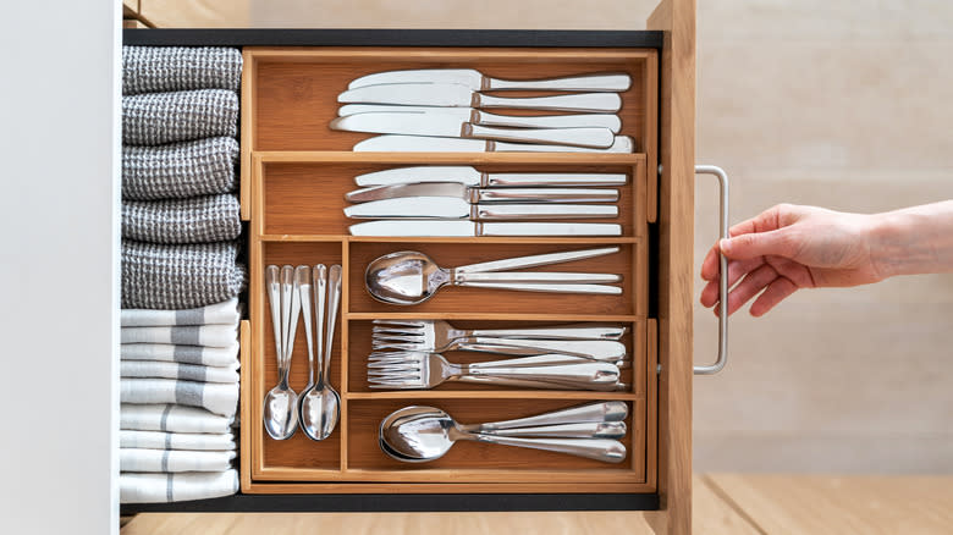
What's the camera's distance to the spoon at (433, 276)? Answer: 28.8 inches
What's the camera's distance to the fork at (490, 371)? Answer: 28.4 inches
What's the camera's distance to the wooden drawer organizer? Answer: 28.3 inches
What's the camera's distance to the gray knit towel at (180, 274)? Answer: 27.5 inches
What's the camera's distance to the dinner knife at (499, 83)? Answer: 28.9 inches
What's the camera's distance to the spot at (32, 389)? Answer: 22.1 inches
